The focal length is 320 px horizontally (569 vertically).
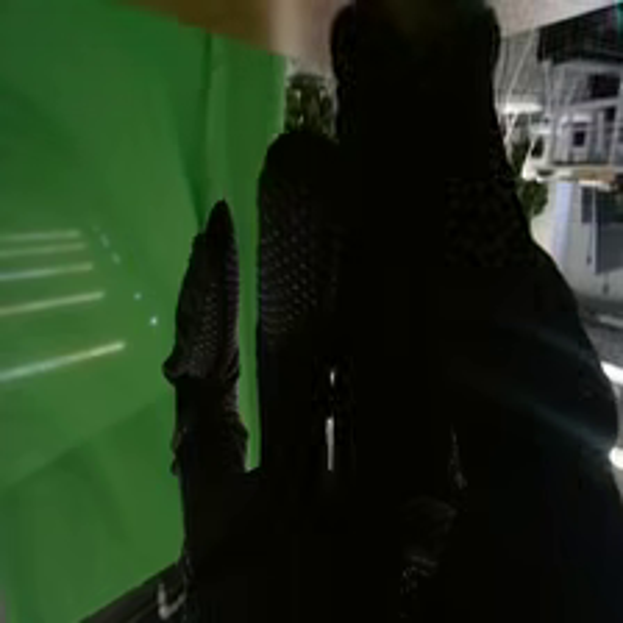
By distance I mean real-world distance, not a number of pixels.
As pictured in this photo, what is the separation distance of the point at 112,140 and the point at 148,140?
0.350ft

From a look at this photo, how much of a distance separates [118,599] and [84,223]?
0.799m

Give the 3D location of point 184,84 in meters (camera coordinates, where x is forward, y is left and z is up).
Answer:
(1.123, 0.466, 0.454)

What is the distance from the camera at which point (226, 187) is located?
125.0cm

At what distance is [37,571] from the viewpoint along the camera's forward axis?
3.348ft

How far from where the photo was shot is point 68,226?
95.6 centimetres

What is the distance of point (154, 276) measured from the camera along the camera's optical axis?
112.8 centimetres

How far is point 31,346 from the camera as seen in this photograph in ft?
3.076

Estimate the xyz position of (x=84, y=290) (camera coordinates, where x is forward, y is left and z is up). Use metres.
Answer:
(1.001, 0.738, 0.034)

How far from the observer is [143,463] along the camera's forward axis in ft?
3.896

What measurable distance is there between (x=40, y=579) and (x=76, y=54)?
0.953 meters

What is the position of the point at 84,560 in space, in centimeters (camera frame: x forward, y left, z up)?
(110.0, 81.2, -50.0)

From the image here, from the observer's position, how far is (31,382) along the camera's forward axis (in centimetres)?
94.6

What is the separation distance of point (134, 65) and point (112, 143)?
16.1 cm

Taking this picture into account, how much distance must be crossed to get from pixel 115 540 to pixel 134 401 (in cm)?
30.9

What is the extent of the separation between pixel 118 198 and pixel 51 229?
0.185 metres

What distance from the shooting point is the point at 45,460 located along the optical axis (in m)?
0.991

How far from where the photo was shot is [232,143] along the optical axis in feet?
4.056
